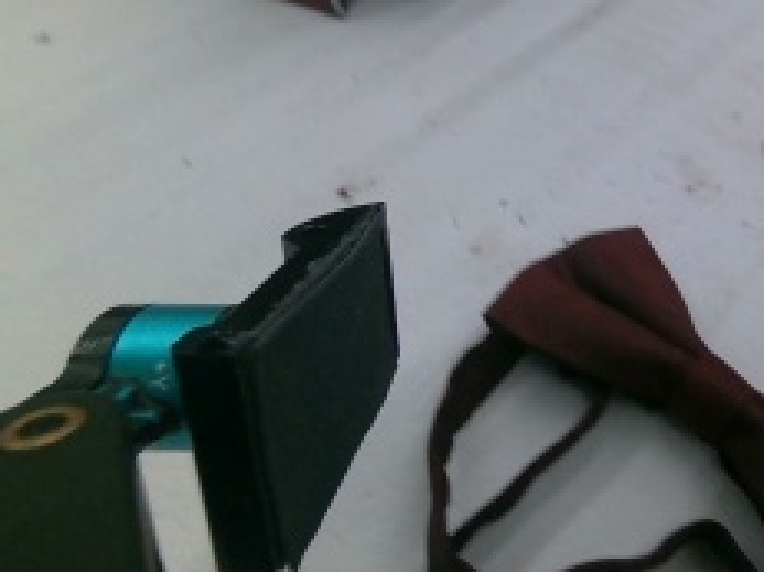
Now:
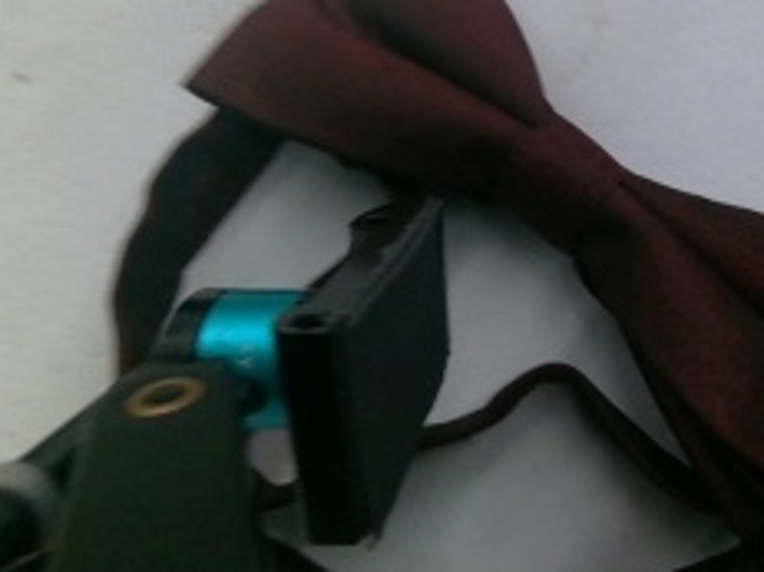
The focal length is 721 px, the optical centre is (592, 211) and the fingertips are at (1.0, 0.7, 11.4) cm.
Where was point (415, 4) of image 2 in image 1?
[621, 277]
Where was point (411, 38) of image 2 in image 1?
[618, 298]
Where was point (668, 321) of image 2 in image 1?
out of view
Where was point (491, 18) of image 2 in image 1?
[663, 286]
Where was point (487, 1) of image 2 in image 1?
[660, 276]
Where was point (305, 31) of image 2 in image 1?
[551, 287]
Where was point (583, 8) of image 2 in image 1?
[720, 284]
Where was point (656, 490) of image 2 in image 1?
out of view
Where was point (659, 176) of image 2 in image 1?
out of view
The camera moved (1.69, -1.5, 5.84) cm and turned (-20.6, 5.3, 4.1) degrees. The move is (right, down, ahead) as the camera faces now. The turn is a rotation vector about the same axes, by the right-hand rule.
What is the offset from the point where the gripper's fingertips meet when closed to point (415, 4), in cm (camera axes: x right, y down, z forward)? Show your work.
Match in image 1: (621, 277)
Lens distortion: small
Without the rotation = (621, 277) rotated by (20.6, -5.3, -4.1) degrees = (549, 13)
Disparity in x = 549 - 415 = 134 px
Pixels from centre = 549 - 592 = -43 px
Depth = (focal length * move right - pixels from centre * move ahead) / disparity = (721 * 1.69 - (-43) * 5.84) / 134 = (1218.49 - (-251.12)) / 134 = 1469.61 / 134 = 11.0 cm
Right of the camera = (x - centre x) * depth / focal length = (415 - 592) * 11.0 / 721 = -2.7 cm
Down from the camera = (y - centre y) * depth / focal length = (4 - 211) * 11.0 / 721 = -3.2 cm
From the fingertips = (right, down, depth) - fingertips = (-2.7, -3.2, 11.0) - (1.0, 0.7, 11.4) = (-3.7, -3.9, -0.4) cm
Would closing now pinch that exact spot? no
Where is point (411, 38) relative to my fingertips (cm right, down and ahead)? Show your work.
Match in image 1: (618, 298)
Lens distortion: small
Without the rotation = (618, 298) rotated by (20.6, -5.3, -4.1) degrees = (547, 35)
Disparity in x = 547 - 411 = 136 px
Pixels from centre = 547 - 592 = -45 px
Depth = (focal length * move right - pixels from centre * move ahead) / disparity = (721 * 1.69 - (-45) * 5.84) / 136 = (1218.49 - (-262.8)) / 136 = 1481.29 / 136 = 10.9 cm
Right of the camera = (x - centre x) * depth / focal length = (411 - 592) * 10.9 / 721 = -2.7 cm
Down from the camera = (y - centre y) * depth / focal length = (38 - 211) * 10.9 / 721 = -2.6 cm
From the fingertips = (right, down, depth) - fingertips = (-2.7, -2.6, 10.9) - (1.0, 0.7, 11.4) = (-3.7, -3.3, -0.5) cm
Would closing now pinch that exact spot? no
